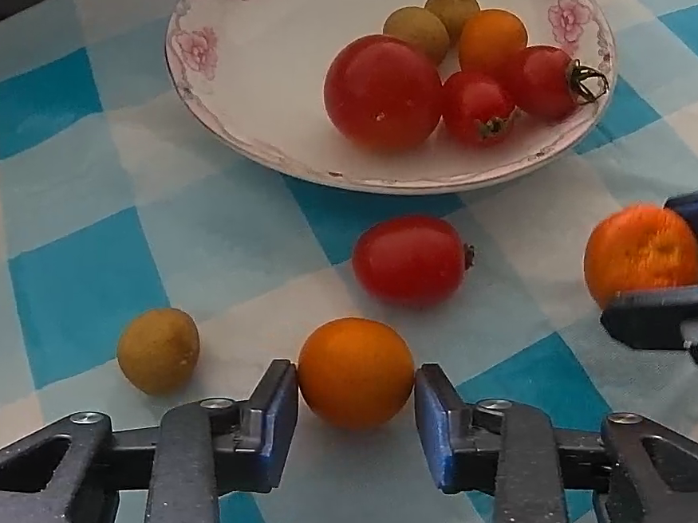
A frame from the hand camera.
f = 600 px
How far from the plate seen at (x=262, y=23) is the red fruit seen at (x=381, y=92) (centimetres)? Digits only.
9.5
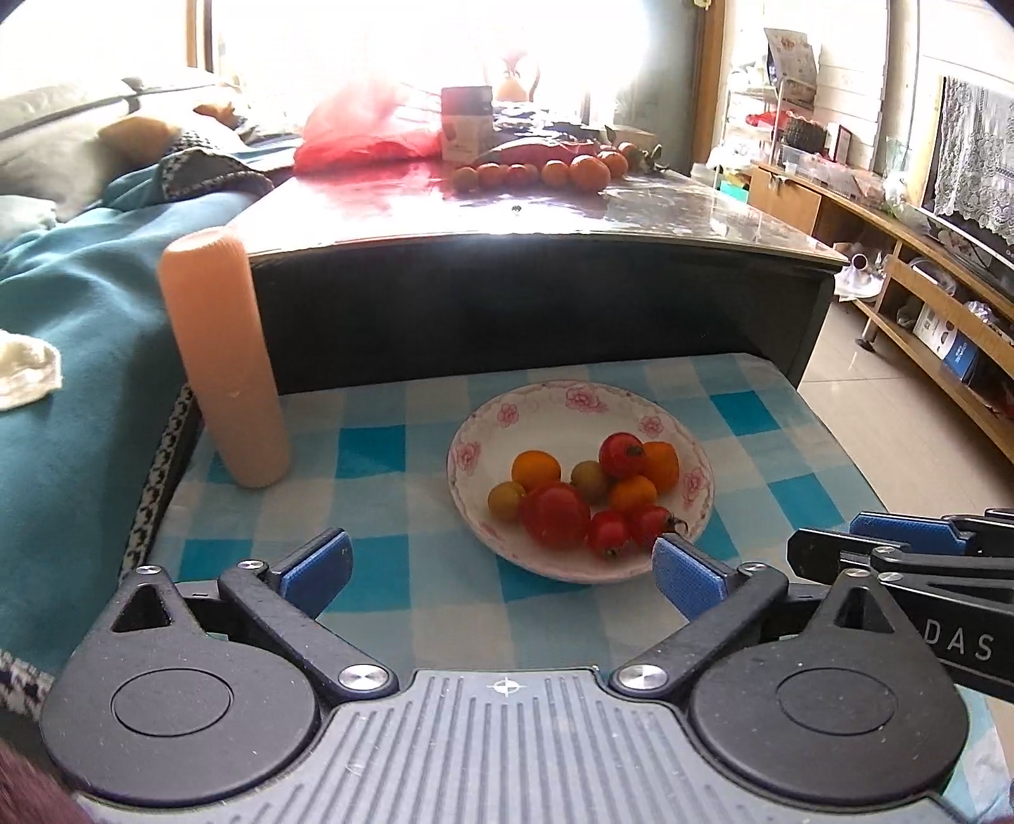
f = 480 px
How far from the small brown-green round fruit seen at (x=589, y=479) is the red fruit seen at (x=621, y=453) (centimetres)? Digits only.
3.3
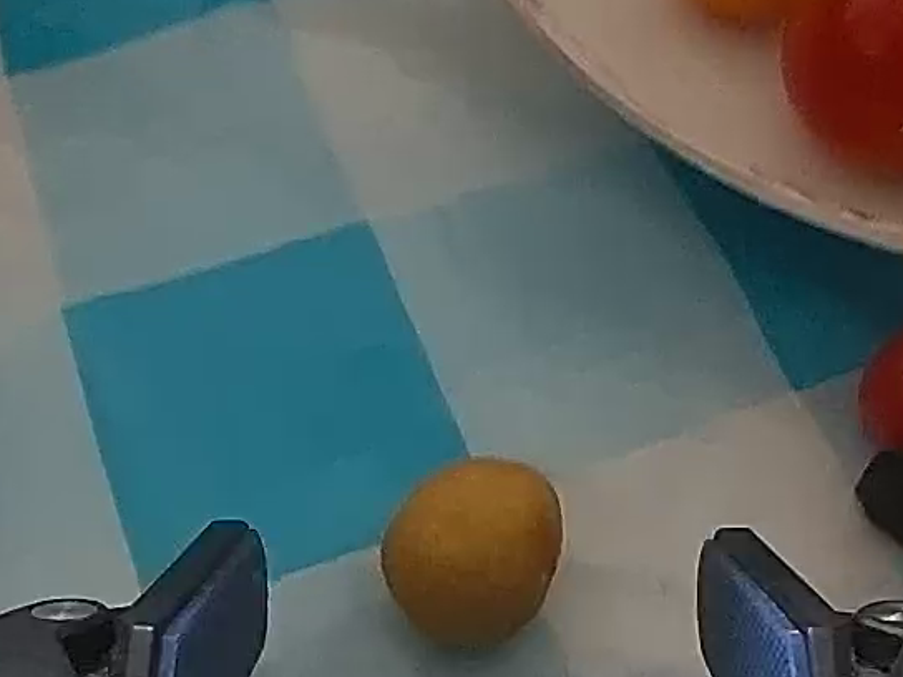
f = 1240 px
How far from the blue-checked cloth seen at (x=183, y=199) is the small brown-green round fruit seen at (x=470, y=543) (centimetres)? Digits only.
8.9
